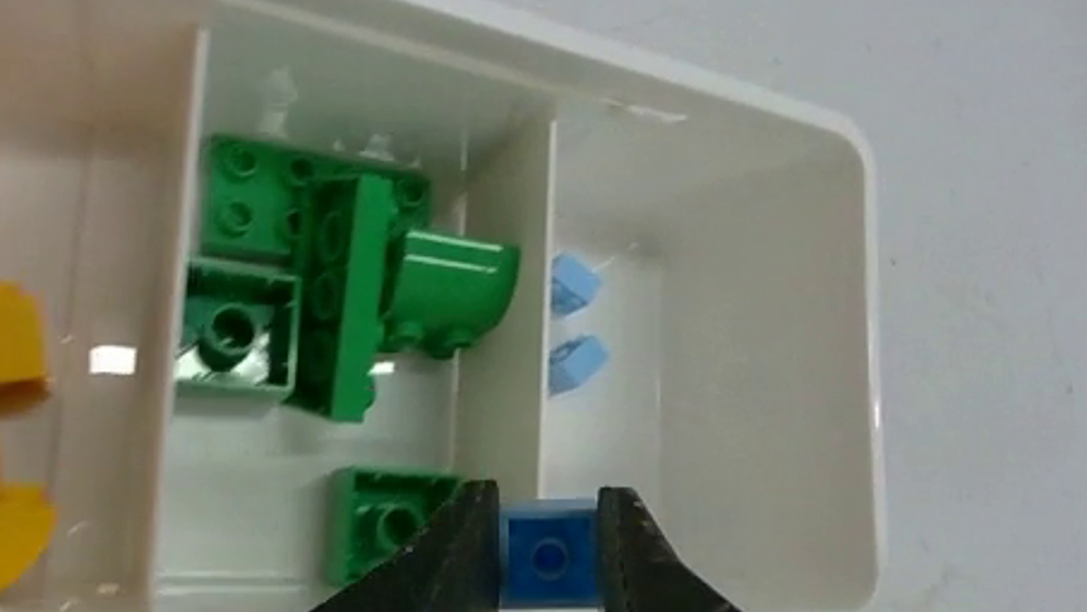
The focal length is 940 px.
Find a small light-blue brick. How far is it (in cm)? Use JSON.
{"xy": [581, 356], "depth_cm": 30.3}
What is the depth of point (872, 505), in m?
0.250
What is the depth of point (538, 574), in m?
0.149
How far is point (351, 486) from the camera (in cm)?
24.8
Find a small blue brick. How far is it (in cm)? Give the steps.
Pixel: (543, 536)
Endpoints: (550, 500), (550, 606)
Apparent size = 606 - 500 = 106 px
Actual size ≈ 1.7 cm
Depth = focal length · actual size / apparent size = 940 · 1.7 / 106 = 15.1 cm
